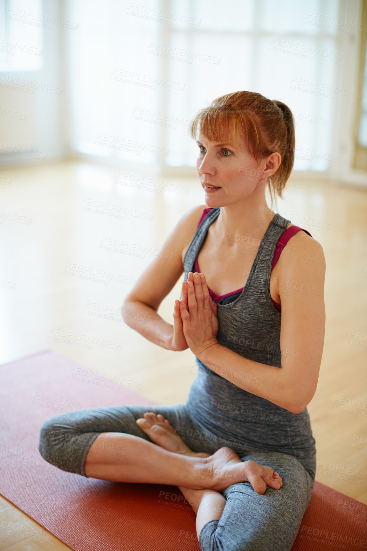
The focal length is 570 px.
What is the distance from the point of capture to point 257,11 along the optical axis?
20.6ft

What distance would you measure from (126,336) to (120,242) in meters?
1.59

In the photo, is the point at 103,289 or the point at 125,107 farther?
the point at 125,107

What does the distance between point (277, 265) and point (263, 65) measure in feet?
18.2

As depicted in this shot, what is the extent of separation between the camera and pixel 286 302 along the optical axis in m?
1.37

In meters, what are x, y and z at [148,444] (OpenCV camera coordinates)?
(-0.10, 0.46, 1.56)

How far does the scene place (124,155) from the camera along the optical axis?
23.9 feet

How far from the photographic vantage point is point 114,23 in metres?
6.80

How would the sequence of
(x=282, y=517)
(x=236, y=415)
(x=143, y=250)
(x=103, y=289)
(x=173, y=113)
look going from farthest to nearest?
(x=173, y=113) → (x=143, y=250) → (x=103, y=289) → (x=236, y=415) → (x=282, y=517)

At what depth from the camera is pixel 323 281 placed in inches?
53.5

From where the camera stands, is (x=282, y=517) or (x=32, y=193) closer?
(x=282, y=517)

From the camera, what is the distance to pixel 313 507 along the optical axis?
1631 mm

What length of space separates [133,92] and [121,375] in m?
5.29

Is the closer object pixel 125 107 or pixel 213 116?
pixel 213 116

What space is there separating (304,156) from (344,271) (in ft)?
10.3

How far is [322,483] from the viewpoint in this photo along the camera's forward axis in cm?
176

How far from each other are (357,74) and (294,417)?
5.63 metres

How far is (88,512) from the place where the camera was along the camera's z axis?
155cm

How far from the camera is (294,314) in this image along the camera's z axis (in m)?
1.35

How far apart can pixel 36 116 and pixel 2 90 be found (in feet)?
1.96

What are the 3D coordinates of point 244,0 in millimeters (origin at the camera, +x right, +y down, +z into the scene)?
(673, -3020, 6293)

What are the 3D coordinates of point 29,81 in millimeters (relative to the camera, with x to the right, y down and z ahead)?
(-1906, -2396, 7062)

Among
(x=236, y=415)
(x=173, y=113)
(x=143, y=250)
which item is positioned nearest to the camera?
(x=236, y=415)
